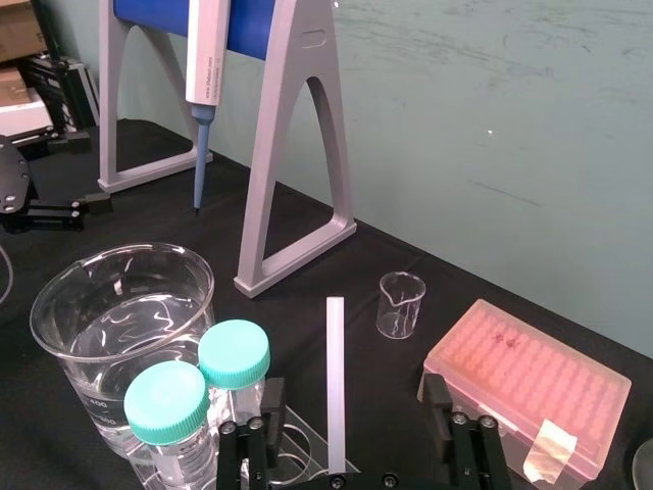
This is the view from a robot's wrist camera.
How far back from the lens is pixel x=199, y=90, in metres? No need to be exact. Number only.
0.34
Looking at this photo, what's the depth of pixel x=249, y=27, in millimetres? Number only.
322
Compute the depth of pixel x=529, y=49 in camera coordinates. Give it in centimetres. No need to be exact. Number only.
53
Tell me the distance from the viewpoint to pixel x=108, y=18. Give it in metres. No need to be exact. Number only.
0.43
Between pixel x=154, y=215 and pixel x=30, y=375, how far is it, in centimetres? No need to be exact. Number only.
23
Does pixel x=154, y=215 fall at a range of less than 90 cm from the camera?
yes
